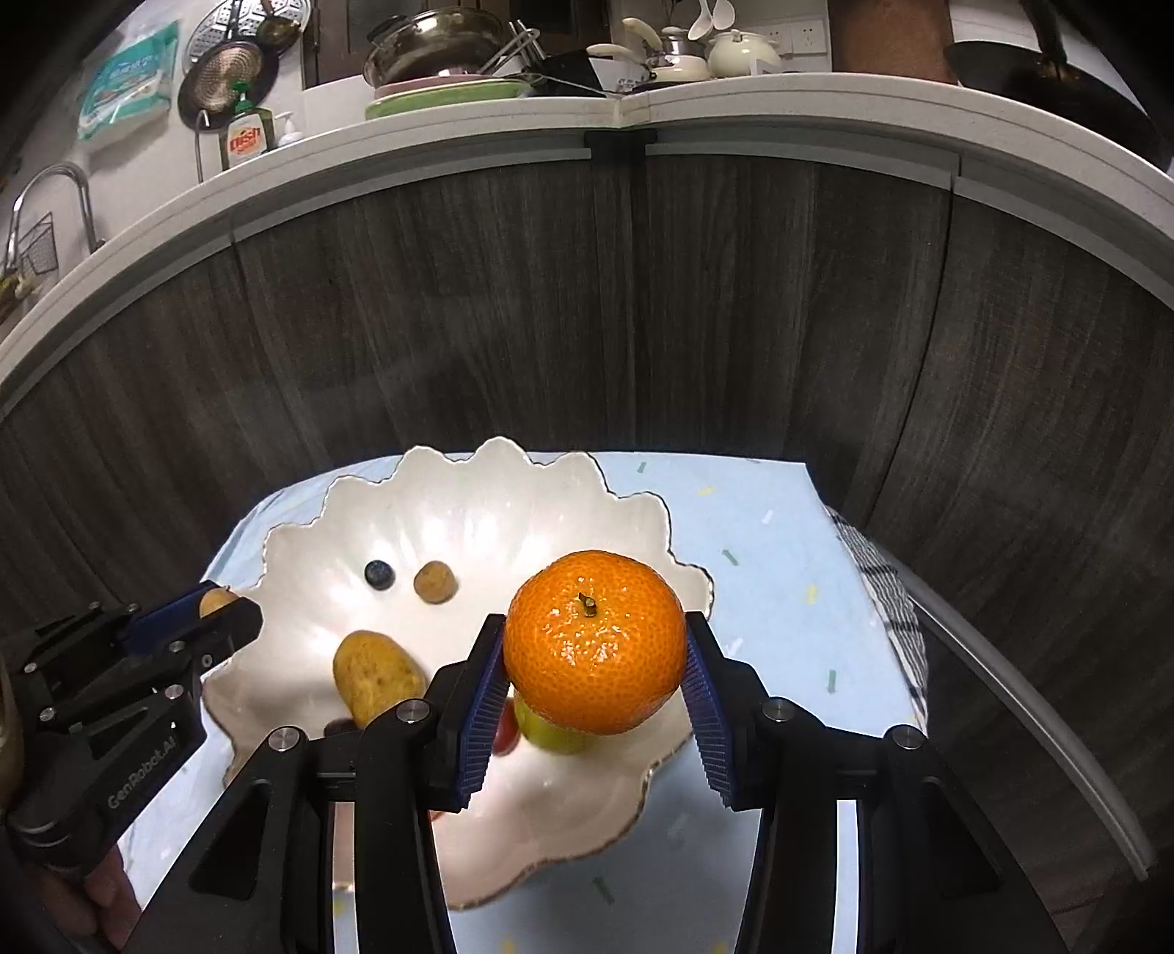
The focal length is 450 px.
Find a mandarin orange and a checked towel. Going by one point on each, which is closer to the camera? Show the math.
Mandarin orange: at (596, 643), depth ≈ 9.0 cm
Checked towel: at (892, 610), depth ≈ 25.3 cm
Comparison: 9.0 < 25.3
Closer to the camera: mandarin orange
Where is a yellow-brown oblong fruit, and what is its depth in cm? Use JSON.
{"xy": [378, 676], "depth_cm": 20.5}
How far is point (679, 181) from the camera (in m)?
0.38
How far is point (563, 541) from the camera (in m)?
0.29
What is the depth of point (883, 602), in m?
0.26
